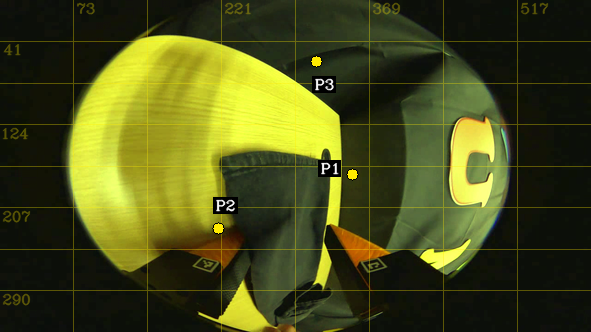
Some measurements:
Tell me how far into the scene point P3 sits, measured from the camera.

0.321m

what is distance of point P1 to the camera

0.385m

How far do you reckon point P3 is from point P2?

0.488m

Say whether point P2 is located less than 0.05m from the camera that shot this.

no

